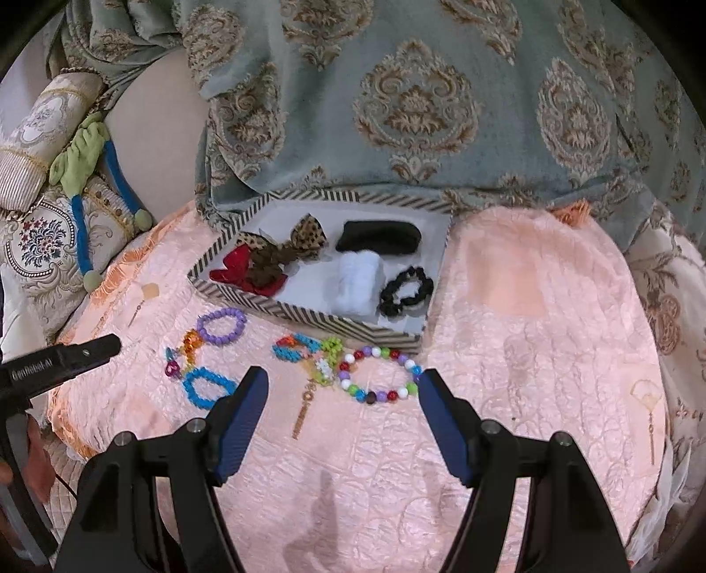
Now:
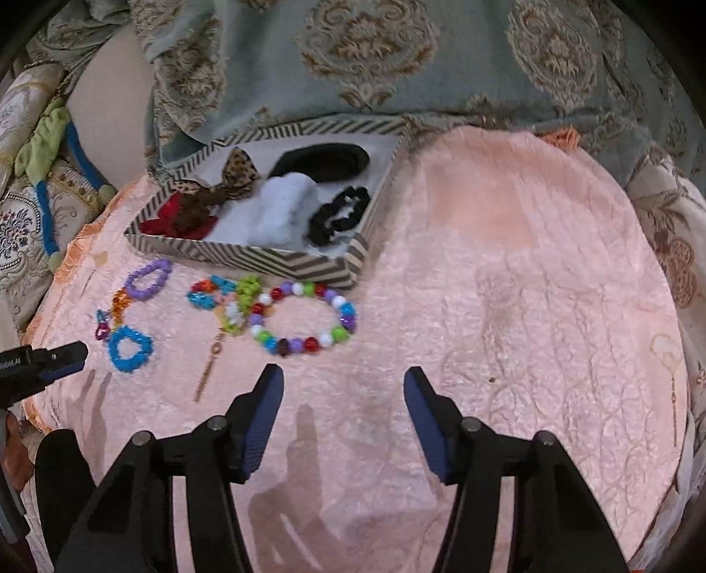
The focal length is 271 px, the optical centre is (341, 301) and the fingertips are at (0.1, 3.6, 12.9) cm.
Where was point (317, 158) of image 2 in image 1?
[379, 232]
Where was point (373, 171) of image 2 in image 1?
[424, 249]
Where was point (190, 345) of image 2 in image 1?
[281, 391]
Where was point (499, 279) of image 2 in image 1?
[520, 348]
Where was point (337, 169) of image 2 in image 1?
[396, 245]
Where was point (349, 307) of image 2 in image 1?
[418, 368]
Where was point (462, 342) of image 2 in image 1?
[494, 393]
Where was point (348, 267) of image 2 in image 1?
[420, 340]
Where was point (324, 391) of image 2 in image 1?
[402, 429]
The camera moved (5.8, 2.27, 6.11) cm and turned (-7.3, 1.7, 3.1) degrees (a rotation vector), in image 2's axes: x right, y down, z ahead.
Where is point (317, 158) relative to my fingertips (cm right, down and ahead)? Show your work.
Match in image 1: (379, 232)
Lens distortion: too large to triangulate
Estimated depth ≈ 24.9 cm
Right of the camera ≈ -2.5 cm
Down from the camera ≈ -14.7 cm
From the fingertips = (right, down, depth) - fingertips = (-2.5, -14.7, 24.9) - (0.1, 3.6, 12.9) = (-2.6, -18.3, 12.0) cm
Is that point where the fingertips would close? no
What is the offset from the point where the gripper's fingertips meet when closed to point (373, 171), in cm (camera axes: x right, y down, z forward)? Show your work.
Match in image 1: (424, 249)
Lens distortion: small
With the camera's turn undone = (424, 249) rotated by (7.3, -1.7, -3.1) degrees = (414, 208)
Parallax in x = 414 - 373 = 41 px
Pixels from centre = 414 - 341 = 73 px
Depth = (focal length × move right - pixels from centre × move ahead) / parallax = (271 × 5.8 - 73 × 6.11) / 41 = (1571.8 - 446.03) / 41 = 1125.77 / 41 = 27.5 cm
Right of the camera ≈ 3.6 cm
Down from the camera ≈ -14.4 cm
From the fingertips = (right, down, depth) - fingertips = (3.6, -14.4, 27.5) - (0.1, 3.6, 12.9) = (3.5, -18.0, 14.6) cm
Is that point where the fingertips would close? no
